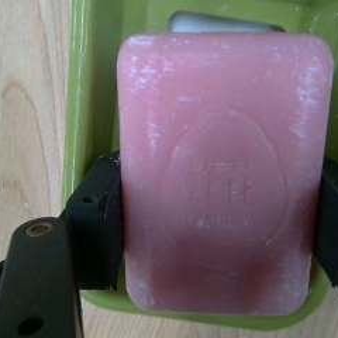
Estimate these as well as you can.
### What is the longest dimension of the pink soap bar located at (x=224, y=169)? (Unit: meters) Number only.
0.066

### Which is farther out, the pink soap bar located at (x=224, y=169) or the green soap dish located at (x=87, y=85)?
green soap dish

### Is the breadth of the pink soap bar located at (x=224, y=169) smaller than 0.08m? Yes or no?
yes

